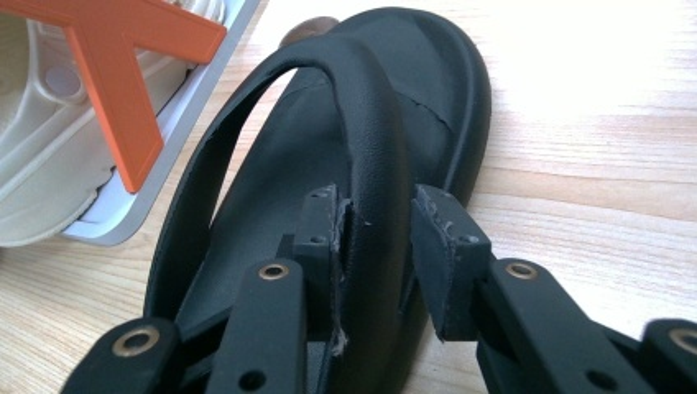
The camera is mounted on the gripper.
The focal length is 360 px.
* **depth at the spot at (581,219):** 142 millimetres.
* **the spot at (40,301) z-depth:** 214 millimetres.
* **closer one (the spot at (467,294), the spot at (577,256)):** The spot at (467,294).
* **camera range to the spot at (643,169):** 144 millimetres.
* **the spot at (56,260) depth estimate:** 227 millimetres.
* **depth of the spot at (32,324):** 207 millimetres.
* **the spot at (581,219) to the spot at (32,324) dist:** 293 millimetres.
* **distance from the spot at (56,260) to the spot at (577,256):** 290 millimetres.
